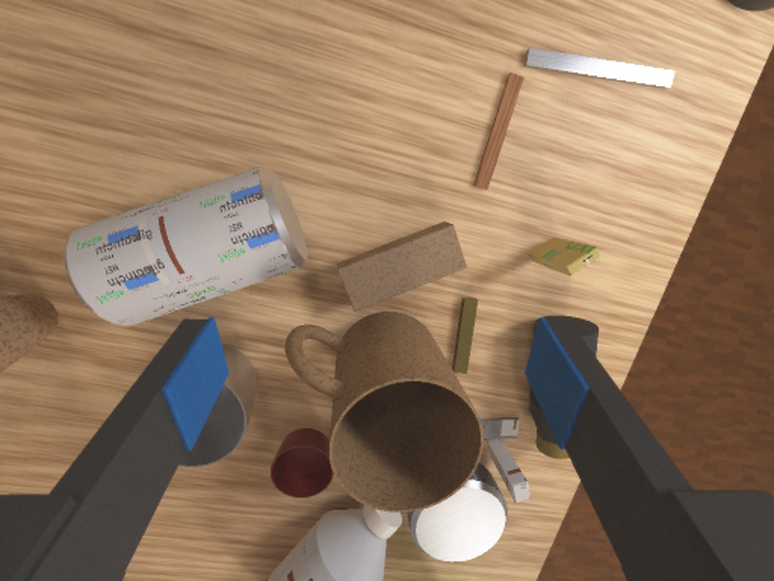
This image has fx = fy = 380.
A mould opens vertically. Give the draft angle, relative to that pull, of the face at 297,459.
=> About 90 deg.
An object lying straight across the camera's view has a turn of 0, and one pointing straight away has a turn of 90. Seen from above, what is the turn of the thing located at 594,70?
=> About 6 deg.
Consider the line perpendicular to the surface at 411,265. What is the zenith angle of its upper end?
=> About 0 deg.
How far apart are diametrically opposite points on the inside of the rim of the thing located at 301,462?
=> About 47 mm.
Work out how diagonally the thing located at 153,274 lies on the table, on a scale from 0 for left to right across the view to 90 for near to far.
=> About 18 deg.
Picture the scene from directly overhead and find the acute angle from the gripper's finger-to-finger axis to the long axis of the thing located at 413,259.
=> About 21 deg.
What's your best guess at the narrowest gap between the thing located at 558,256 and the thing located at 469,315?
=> About 53 mm.
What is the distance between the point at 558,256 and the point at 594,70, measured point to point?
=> About 131 mm.
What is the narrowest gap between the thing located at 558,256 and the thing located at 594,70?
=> About 113 mm.
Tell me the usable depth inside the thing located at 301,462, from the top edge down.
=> About 22 mm.
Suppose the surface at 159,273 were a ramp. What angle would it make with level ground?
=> About 10 deg.
